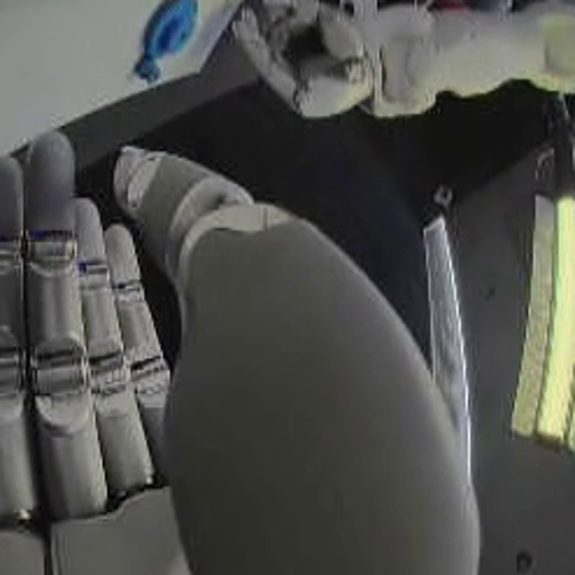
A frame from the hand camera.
Query: Which is further into the scene, the spot at (66, 33) or the spot at (131, 10)?
Result: spot at (131, 10)
Query: Which is further into the scene, the spot at (126, 8) or the spot at (54, 24)?
Result: spot at (126, 8)
Query: What's the length of the vector from the spot at (54, 24) to the spot at (131, 10)? Answer in centimetres. Round it. Number only.
Result: 7
Query: Please determine how far apart the spot at (66, 33) and the spot at (126, 8) are. Answer in centimetres. Round it. Number only.
Result: 5
